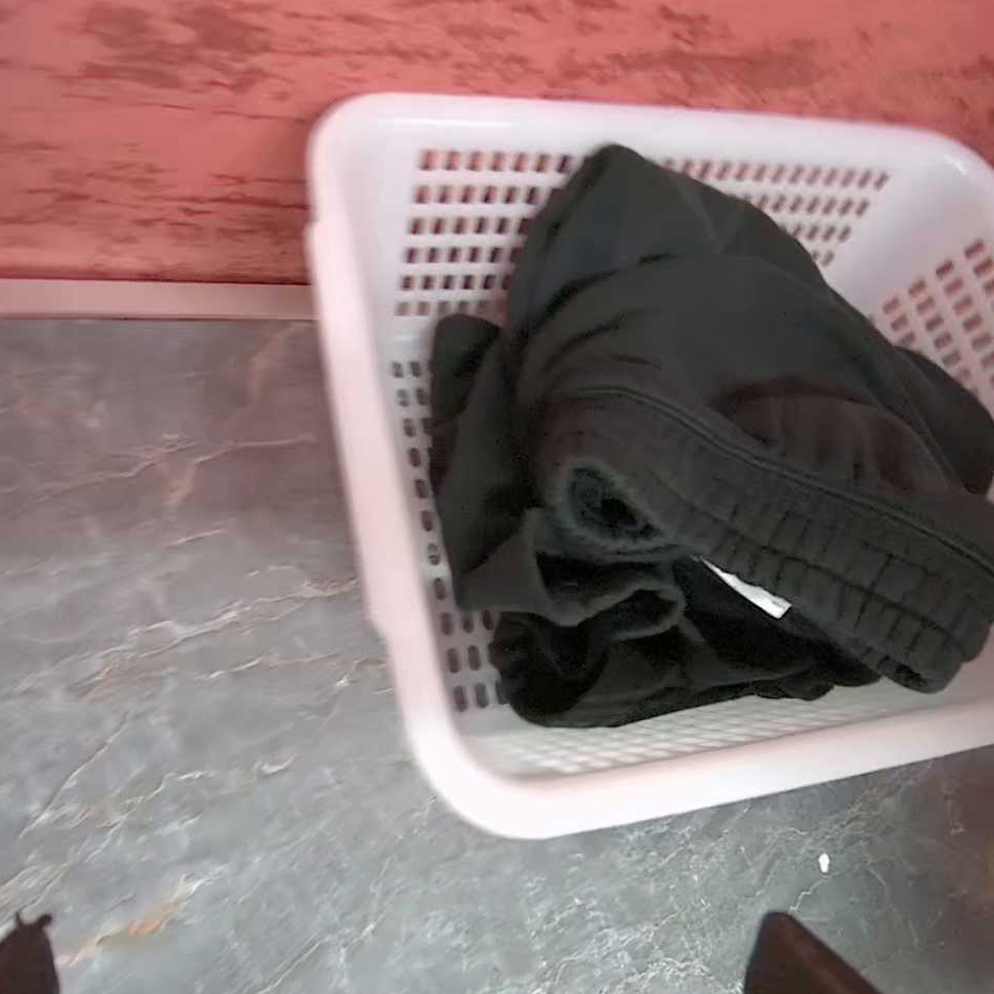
Teleop here, how wide is the black shorts located at (709, 425) so I can set the jaws? Answer: 9.1 inches.
For the black shorts located at (709, 425) and the basket located at (352, 456), which is farther from the camera? Answer: The black shorts.
